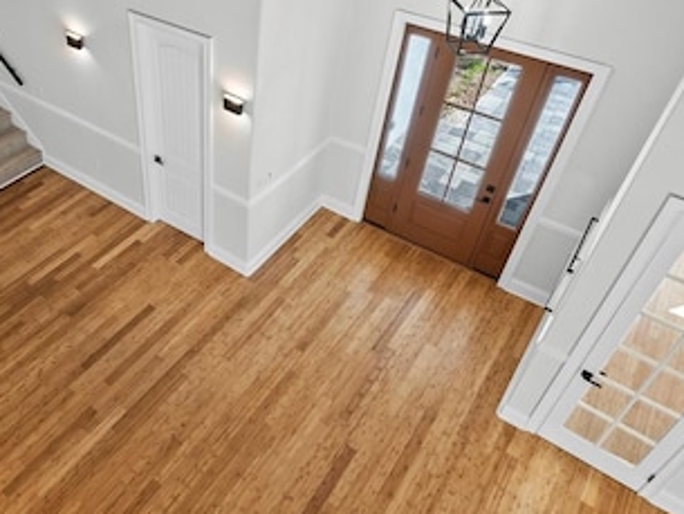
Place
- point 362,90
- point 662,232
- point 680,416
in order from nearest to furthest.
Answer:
point 662,232, point 680,416, point 362,90

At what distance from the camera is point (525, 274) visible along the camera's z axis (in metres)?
5.83

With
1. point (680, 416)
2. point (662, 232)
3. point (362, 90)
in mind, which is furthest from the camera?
point (362, 90)

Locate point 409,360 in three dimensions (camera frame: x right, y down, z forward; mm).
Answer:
(472, 809, 5219)

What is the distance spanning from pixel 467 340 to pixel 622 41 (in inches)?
96.8

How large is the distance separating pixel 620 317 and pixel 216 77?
9.95 ft

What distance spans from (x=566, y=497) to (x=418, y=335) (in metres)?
1.49

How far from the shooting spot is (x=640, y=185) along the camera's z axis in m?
3.43

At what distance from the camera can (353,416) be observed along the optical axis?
4.72 meters

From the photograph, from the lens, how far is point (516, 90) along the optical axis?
507 centimetres

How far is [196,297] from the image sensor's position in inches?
210

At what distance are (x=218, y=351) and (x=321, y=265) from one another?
4.60 ft

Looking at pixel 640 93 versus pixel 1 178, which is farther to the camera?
pixel 1 178

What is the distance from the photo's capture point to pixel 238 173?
198 inches

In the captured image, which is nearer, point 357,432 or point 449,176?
point 357,432

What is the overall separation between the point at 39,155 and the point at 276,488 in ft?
14.5

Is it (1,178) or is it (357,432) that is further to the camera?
(1,178)

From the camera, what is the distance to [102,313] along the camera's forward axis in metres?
5.02

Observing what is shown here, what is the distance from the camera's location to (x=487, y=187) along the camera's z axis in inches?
222

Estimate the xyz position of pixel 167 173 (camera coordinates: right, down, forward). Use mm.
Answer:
(-1669, -787, 5594)

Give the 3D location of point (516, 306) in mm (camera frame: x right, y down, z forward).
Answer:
(1430, 408, 5872)

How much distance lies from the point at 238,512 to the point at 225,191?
2533mm

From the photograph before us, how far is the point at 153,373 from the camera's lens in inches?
184
